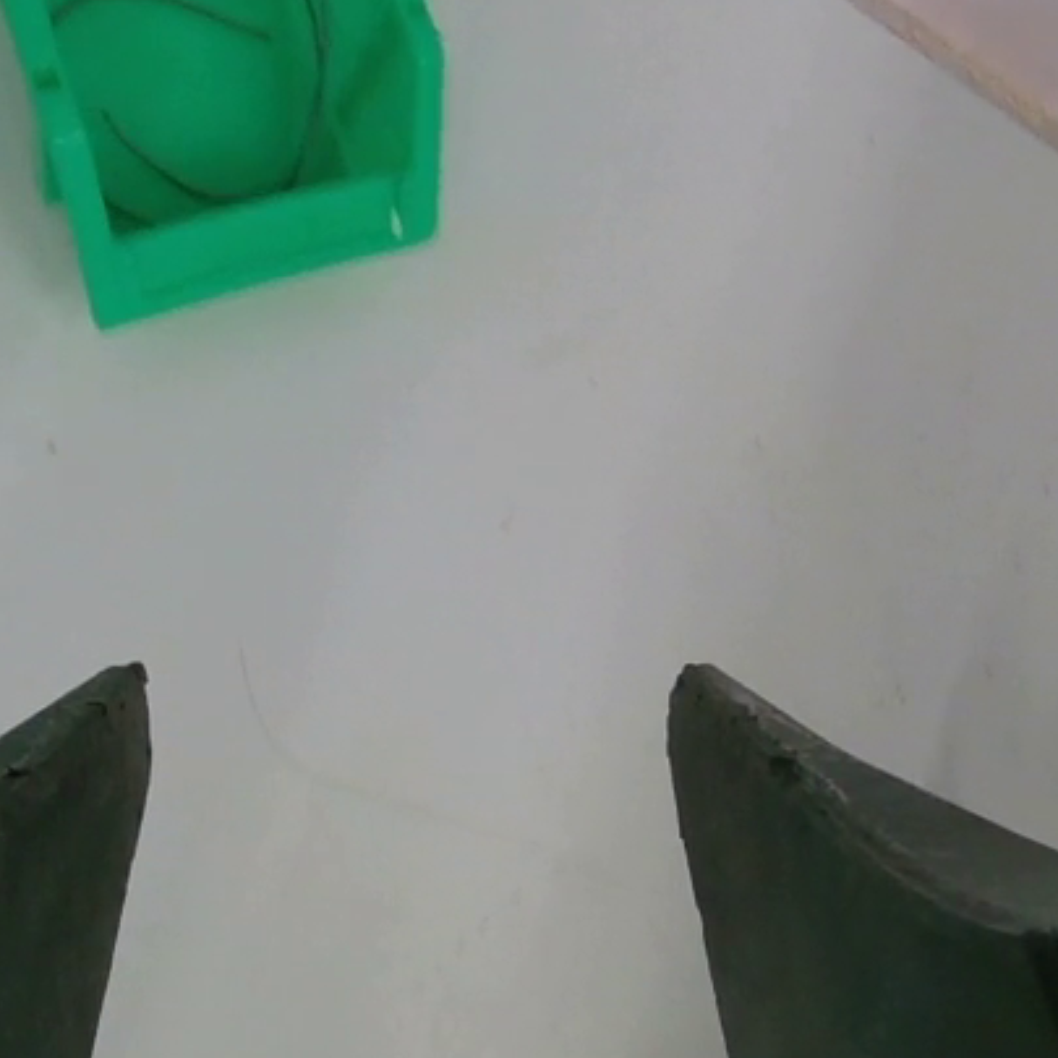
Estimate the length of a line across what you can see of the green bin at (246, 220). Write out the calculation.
True size ≈ 12.5 cm
Edges: (37, 124), (432, 16)
Size in the image = sqrt((432 - 37)^2 + (124 - 16)^2) = 409 px
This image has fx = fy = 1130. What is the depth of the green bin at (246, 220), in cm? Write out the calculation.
Depth = focal length * true size / size in the image = 1130 * 12.5 / 409 = 34.5 cm
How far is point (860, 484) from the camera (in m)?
0.471
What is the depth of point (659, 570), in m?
0.435
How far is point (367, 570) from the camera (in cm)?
39.8
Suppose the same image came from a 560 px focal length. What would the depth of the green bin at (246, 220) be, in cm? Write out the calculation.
Depth = focal length * true size / size in the image = 560 * 12.5 / 409 = 17.1 cm
